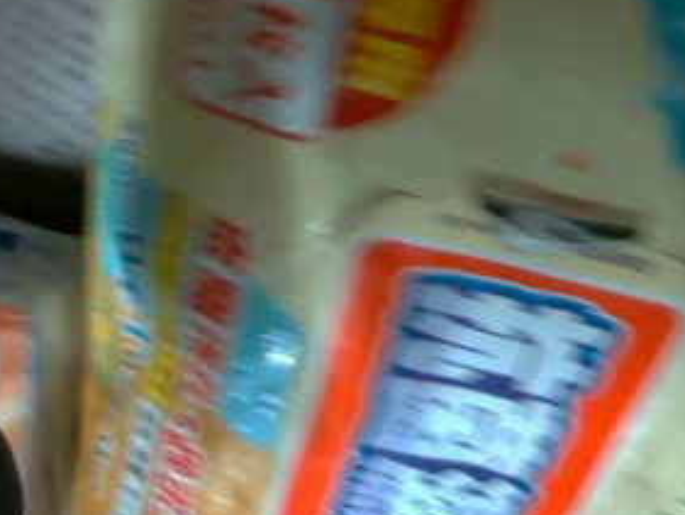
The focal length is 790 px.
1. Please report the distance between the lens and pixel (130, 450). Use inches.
4.8in
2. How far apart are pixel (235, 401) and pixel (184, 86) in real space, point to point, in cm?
4.2cm
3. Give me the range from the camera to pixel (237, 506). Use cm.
11.8cm
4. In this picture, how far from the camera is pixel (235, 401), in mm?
109mm
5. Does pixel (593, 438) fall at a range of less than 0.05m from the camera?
no
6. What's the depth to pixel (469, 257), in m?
0.094m
